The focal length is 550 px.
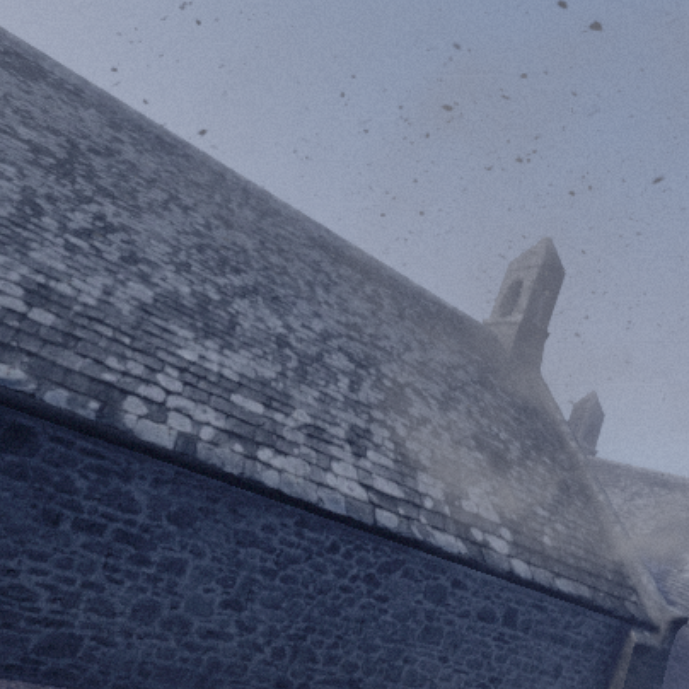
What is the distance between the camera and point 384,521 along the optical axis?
27.8 ft

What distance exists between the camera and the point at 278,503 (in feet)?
26.0

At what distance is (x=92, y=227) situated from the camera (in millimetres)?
9220

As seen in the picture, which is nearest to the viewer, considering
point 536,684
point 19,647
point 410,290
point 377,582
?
point 19,647

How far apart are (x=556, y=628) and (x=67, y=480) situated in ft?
28.9

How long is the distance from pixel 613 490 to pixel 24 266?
93.6 feet

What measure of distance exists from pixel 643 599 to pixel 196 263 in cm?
1155

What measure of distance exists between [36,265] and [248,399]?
347 cm

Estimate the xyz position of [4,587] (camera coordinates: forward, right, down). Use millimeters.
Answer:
(6582, -3761, 2709)

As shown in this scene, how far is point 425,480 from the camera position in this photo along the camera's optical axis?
986cm

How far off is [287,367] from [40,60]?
9022 mm

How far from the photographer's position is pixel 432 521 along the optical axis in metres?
9.18

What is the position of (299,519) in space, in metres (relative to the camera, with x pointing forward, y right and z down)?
(8.03, -0.60, 2.50)

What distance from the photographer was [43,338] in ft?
23.6

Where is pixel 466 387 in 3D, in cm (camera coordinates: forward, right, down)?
(1347, 311, 108)

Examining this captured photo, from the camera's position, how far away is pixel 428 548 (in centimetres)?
874

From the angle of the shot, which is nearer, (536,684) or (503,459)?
(536,684)

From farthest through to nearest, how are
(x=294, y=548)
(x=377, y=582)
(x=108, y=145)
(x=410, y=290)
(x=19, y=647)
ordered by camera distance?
(x=410, y=290) → (x=108, y=145) → (x=377, y=582) → (x=294, y=548) → (x=19, y=647)

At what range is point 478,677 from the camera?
30.7 feet

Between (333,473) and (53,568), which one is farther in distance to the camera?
(333,473)

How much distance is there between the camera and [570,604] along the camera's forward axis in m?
10.4

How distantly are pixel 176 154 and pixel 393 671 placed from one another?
11.7 meters
